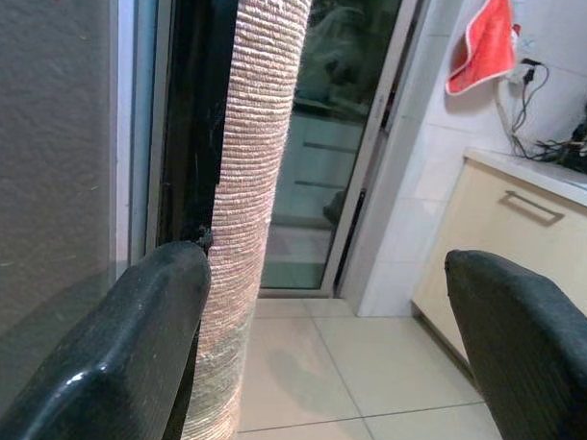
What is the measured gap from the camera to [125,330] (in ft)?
0.203

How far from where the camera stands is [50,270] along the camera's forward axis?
0.343 ft

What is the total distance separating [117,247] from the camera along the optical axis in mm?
104

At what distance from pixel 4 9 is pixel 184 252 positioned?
59 millimetres

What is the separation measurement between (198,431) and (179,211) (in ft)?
0.274

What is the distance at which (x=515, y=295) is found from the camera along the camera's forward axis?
73 millimetres

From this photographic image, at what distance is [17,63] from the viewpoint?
7.8 centimetres

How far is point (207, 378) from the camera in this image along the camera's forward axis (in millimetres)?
125

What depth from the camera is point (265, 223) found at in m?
0.125

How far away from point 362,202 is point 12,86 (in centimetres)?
135.7

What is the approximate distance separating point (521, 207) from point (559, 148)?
0.349 meters

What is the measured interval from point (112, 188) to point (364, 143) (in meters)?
1.269

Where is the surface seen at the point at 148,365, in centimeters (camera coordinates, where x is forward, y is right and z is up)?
(6.5, -2.4, -2.4)

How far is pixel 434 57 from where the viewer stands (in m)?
1.129

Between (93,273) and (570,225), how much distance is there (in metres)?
1.168

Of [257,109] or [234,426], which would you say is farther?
[234,426]

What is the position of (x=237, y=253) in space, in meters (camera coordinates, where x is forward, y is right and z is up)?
(0.113, -0.016, -0.010)

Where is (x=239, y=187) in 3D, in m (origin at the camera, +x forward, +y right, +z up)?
(0.102, -0.014, 0.008)

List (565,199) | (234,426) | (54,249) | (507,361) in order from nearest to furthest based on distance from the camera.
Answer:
(507,361)
(54,249)
(234,426)
(565,199)

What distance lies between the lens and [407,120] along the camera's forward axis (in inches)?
48.46

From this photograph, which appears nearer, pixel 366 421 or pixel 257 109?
pixel 257 109

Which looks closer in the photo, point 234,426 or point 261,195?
point 261,195

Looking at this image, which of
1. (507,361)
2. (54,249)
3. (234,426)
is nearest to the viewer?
(507,361)
